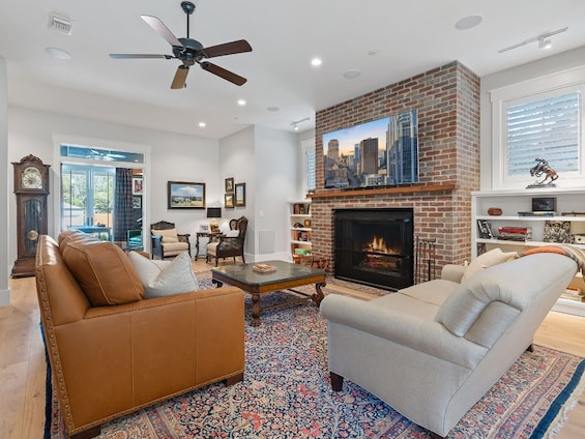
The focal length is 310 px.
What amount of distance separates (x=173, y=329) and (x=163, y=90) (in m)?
4.08

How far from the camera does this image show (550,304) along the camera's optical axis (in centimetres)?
194

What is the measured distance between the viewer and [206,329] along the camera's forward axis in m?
1.81

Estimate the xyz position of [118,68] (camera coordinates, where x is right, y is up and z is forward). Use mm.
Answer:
(-2194, 1897, 3929)

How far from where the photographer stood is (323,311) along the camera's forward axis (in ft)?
6.09

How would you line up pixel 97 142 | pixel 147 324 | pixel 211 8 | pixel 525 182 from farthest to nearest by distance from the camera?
1. pixel 97 142
2. pixel 525 182
3. pixel 211 8
4. pixel 147 324

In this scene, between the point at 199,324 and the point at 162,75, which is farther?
the point at 162,75

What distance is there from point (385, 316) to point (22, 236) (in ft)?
20.2

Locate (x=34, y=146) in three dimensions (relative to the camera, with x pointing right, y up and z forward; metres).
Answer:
(-4.69, 1.32, 5.65)

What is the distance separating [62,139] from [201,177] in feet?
9.11

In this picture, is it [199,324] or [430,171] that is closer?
[199,324]

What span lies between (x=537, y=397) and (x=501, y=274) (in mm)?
1191

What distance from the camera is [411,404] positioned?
1.51m

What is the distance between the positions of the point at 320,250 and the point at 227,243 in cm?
196

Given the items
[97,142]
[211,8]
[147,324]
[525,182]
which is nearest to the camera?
[147,324]

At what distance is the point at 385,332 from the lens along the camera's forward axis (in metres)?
1.56

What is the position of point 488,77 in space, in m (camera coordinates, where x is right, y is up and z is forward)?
(2.54, 1.84, 4.08)

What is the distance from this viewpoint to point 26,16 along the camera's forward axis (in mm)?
2850

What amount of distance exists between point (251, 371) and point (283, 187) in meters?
5.17

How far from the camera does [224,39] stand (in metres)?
3.29

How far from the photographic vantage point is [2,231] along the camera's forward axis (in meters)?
3.67

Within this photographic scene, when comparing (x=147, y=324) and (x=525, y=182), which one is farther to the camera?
(x=525, y=182)

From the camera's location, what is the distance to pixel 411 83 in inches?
166
